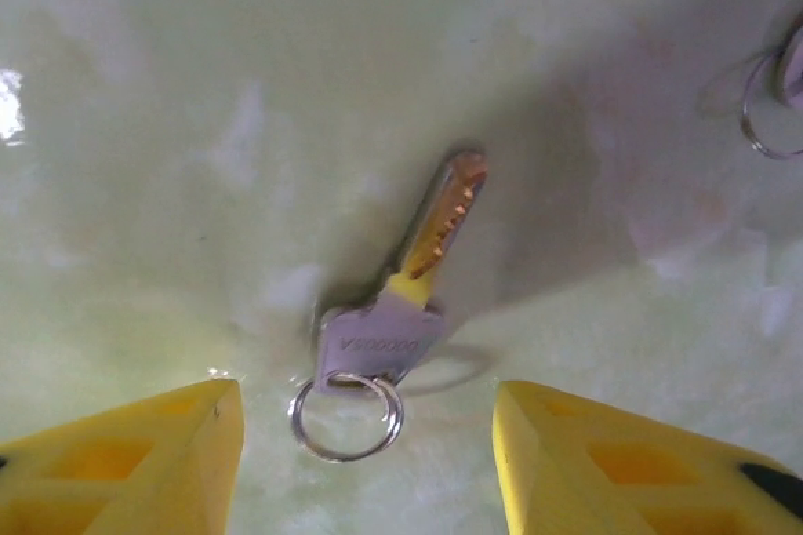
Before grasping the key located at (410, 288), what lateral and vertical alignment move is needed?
0.7 centimeters right; 1.5 centimeters up

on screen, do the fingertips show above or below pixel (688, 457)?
above

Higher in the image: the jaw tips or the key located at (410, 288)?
the key located at (410, 288)

